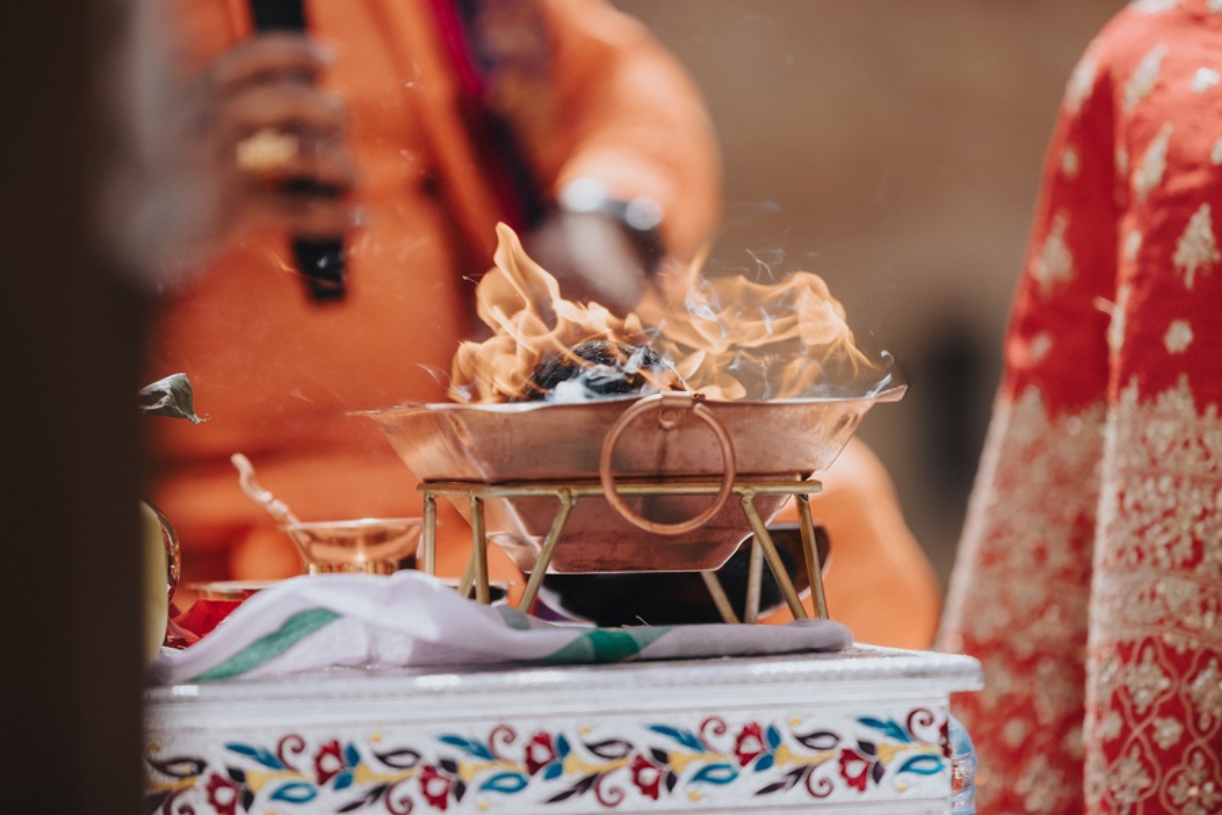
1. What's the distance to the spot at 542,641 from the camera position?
105 centimeters
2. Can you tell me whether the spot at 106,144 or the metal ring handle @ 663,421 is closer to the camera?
the spot at 106,144
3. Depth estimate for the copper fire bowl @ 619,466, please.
111 centimeters
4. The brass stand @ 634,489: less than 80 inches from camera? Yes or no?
yes
